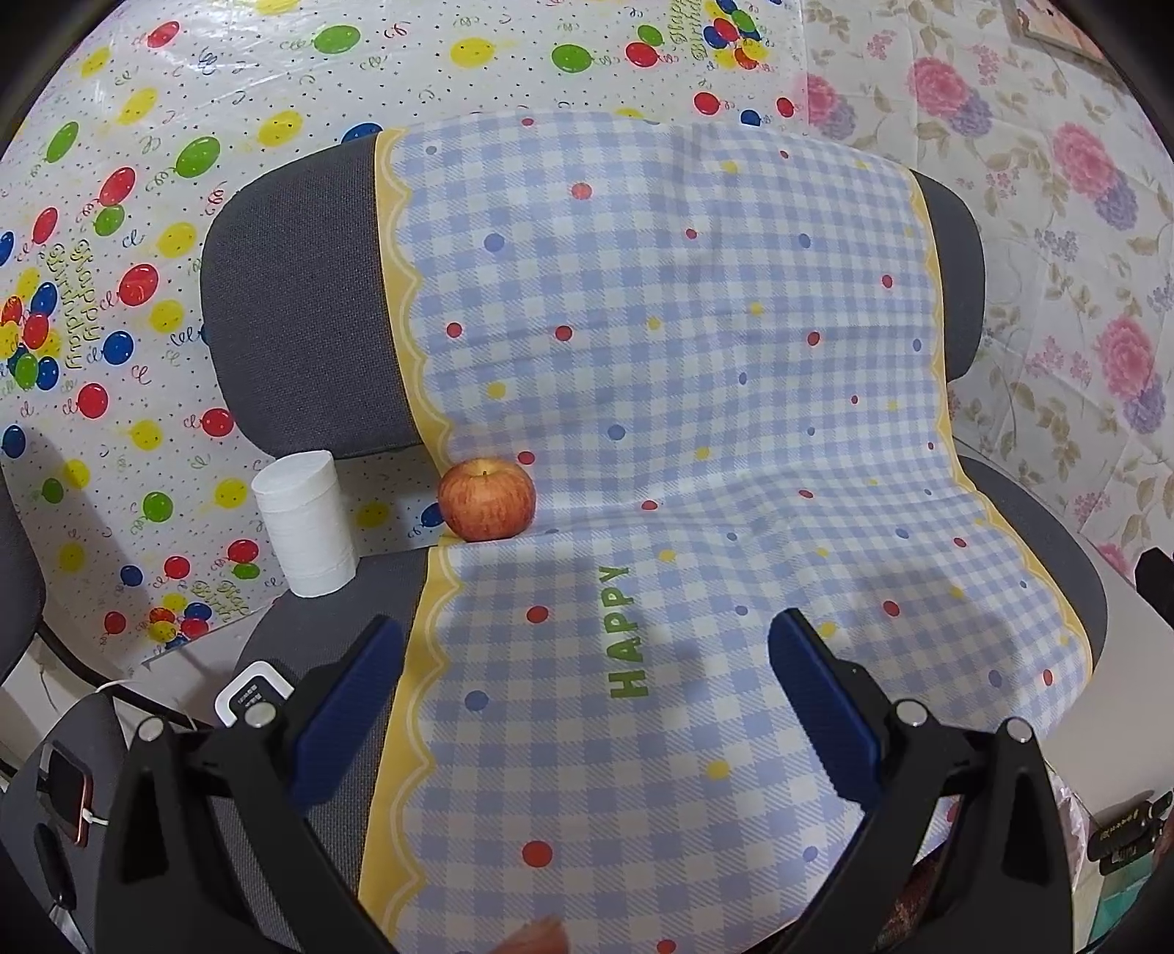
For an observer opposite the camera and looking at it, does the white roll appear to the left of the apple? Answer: No.
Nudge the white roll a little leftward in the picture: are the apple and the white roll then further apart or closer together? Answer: Further apart.
